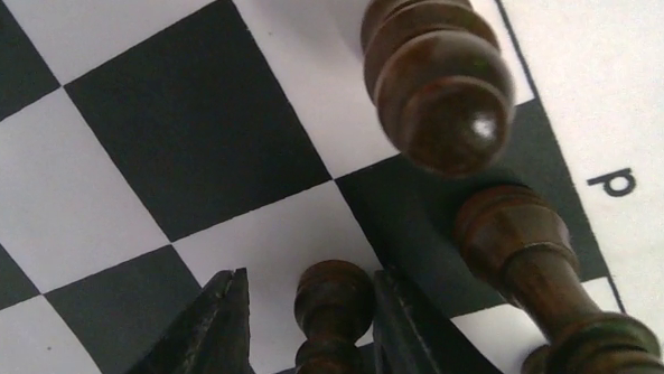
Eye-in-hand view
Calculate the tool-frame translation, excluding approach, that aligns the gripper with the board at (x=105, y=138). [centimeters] left: 4 and up: 3
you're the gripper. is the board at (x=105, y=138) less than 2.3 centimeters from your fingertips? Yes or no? no
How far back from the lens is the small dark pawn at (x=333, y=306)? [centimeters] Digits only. 9
